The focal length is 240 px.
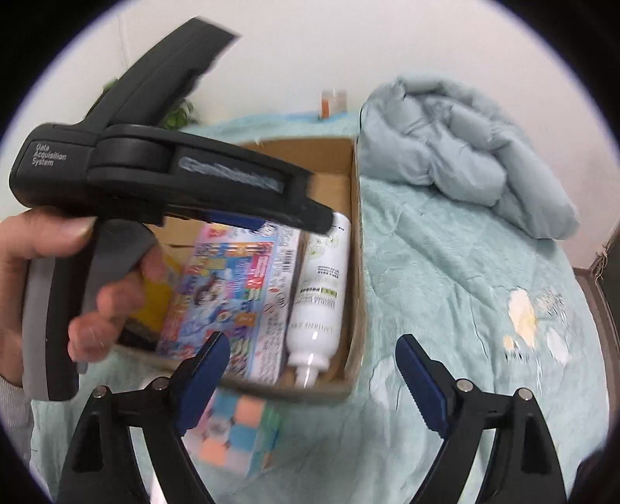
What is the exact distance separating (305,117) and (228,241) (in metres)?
0.673

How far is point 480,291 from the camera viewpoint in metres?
0.228

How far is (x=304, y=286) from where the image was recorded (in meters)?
0.210

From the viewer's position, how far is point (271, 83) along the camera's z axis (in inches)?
26.11

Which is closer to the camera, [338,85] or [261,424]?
[261,424]

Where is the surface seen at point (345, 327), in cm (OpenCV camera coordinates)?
(2.8, 5.0, 19.5)

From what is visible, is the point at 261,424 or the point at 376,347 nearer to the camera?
the point at 261,424

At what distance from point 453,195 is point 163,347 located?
0.462 m

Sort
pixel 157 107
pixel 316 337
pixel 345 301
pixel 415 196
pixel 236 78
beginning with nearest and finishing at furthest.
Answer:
1. pixel 157 107
2. pixel 316 337
3. pixel 345 301
4. pixel 415 196
5. pixel 236 78

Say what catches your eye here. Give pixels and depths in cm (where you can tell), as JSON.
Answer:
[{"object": "flat colourful printed pack", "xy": [232, 287], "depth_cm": 22.1}, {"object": "teal bedspread", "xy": [445, 310], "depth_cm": 21.9}, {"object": "cardboard box", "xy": [358, 248]}, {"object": "white bottle", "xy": [321, 287], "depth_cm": 20.1}, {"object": "crumpled grey-blue duvet", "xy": [457, 147], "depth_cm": 30.5}]

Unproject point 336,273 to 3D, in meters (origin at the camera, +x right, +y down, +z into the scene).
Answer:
(0.022, 0.005, 0.209)

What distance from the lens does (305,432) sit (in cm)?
16.6

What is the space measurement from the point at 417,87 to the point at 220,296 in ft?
1.523

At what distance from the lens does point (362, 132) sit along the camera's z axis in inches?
15.67

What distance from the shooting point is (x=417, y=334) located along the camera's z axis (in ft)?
0.663

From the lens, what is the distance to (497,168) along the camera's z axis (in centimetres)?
27.9

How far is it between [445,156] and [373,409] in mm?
373

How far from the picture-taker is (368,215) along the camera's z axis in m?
0.329
